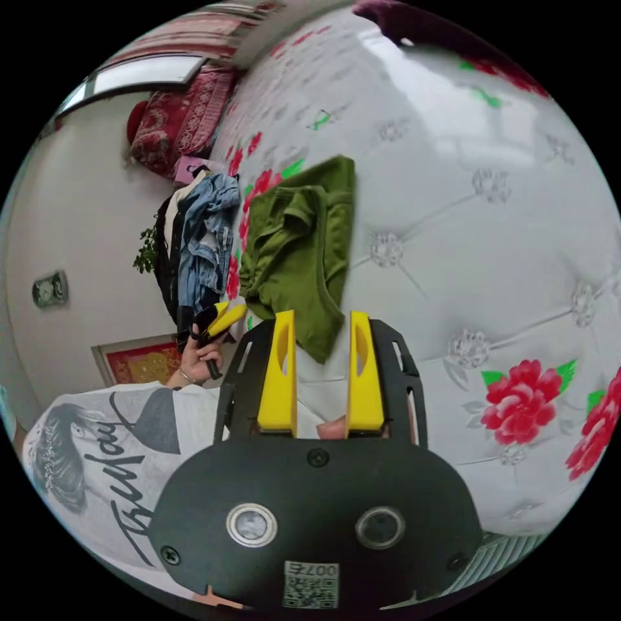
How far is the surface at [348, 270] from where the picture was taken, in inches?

7.3

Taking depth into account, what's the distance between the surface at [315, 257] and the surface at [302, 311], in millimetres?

67

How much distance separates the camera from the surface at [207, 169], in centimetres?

67.3

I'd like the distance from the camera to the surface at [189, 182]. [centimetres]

84.6

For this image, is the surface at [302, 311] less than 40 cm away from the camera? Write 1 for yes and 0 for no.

1

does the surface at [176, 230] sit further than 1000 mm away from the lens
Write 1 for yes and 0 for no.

0

